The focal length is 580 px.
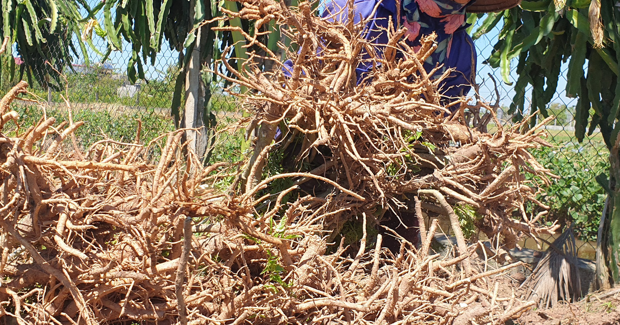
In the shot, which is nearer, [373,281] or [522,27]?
[373,281]

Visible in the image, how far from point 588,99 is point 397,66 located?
6.83ft

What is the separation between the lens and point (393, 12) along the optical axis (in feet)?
7.61

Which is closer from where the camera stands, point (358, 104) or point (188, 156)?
point (188, 156)

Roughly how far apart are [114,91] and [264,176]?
5277 mm

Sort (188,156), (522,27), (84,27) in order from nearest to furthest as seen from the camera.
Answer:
(188,156)
(522,27)
(84,27)

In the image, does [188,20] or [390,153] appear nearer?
[390,153]

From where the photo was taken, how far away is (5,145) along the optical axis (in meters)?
1.21

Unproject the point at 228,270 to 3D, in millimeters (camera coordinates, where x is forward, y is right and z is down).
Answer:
(1421, -202, 268)

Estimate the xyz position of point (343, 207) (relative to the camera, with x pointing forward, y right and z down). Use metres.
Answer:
(1.72, 0.10, 0.14)

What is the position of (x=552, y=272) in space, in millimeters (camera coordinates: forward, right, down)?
(3313, 1404, 639)

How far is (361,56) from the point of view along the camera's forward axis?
1859 mm

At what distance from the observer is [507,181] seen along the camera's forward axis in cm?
178

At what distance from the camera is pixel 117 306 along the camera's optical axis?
1.37m

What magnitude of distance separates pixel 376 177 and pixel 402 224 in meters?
0.27

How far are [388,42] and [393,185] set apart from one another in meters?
0.44

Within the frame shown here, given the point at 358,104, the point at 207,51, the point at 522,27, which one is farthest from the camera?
the point at 207,51

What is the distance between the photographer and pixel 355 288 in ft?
5.13

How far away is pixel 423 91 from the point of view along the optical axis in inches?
69.7

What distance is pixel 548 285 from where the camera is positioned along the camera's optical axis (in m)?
3.29

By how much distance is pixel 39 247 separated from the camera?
1370 millimetres

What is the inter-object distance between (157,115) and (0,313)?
859mm

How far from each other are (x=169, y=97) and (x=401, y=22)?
15.8ft
